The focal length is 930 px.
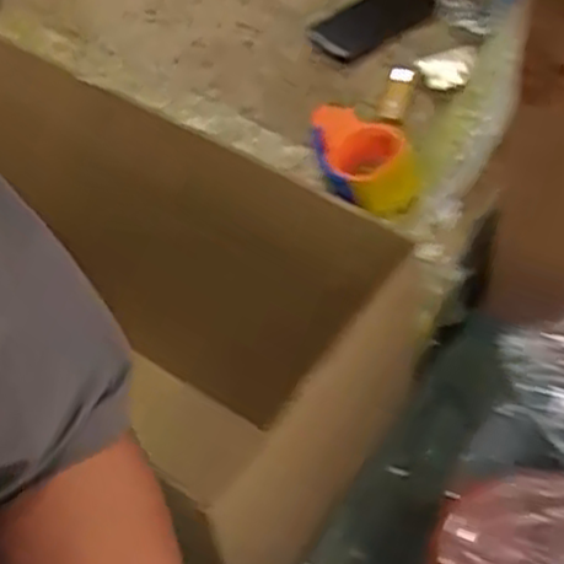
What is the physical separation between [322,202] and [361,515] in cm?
29.0

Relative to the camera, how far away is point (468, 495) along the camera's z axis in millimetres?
740

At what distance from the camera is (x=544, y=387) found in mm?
738

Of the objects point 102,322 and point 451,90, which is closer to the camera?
point 102,322

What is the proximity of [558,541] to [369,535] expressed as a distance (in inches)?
8.08

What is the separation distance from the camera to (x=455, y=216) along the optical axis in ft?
3.086

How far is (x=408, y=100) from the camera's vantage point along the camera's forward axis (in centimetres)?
105.5

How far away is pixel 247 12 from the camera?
116.3 cm

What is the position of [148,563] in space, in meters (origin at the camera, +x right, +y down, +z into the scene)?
(-0.056, 0.119, 0.399)

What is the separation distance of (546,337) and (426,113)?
1.195ft

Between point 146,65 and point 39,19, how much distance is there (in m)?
0.203

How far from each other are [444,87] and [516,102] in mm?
272

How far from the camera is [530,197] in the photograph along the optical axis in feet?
2.837

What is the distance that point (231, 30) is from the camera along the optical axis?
1163mm

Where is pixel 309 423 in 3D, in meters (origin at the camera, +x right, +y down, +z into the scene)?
(0.025, 0.131, 0.865)

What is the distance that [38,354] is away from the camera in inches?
14.62

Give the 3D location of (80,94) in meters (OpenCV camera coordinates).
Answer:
(-0.205, -0.192, 0.967)

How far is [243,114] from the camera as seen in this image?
1.093m

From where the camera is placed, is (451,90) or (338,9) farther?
(338,9)

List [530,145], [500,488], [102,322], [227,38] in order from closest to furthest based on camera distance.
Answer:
[102,322] → [500,488] → [530,145] → [227,38]

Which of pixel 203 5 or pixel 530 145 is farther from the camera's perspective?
pixel 203 5

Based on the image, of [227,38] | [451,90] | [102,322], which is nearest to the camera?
[102,322]
